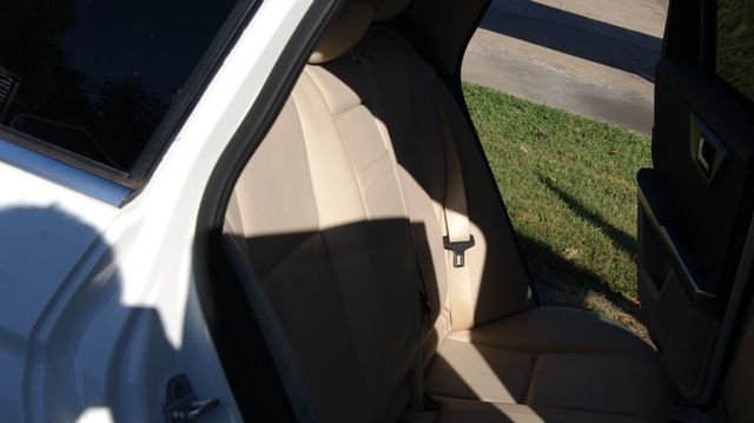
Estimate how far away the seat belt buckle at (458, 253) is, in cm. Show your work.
Opposite edges: (472, 235), (453, 267)
True size ≈ 8.1 cm
Size in the image = √((472 - 453)² + (267 - 235)²) = 37 px
Focal length ≈ 900 px
Distance from the camera = focal length × true size / size in the image = 900 × 8.1 / 37 = 197.0 cm
